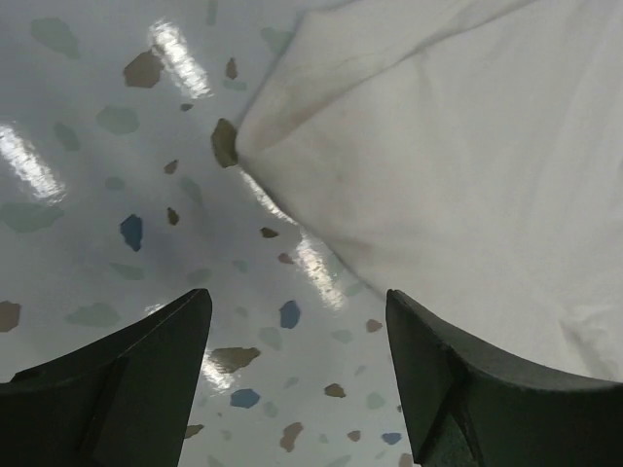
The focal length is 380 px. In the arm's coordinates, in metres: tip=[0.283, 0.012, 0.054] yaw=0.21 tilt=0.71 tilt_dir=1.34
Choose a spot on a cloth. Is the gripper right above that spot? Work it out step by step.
Cloth: at (440, 136)
Where the gripper would land: (268, 267)
Error right in the picture ≈ 0.094 m
Error up in the picture ≈ 0.067 m
Picture right, in the arm's axes = (cos(yaw), sin(yaw)) = (cos(0.21), sin(0.21)) = (0.978, 0.208)
Picture up, in the arm's axes = (-sin(yaw), cos(yaw)) = (-0.208, 0.978)
Move = error right × picture right + error up × picture up = 0.094 × (0.978, 0.208) + 0.067 × (-0.208, 0.978) = (0.078, 0.085) m
Target = tip + move = (0.283, 0.012) + (0.078, 0.085) = (0.361, 0.097) m
Distance to move = √(0.078² + 0.085²) = 0.115 m
Lined up (within 0.02 m)? 0.115 ≥ 0.02, so no
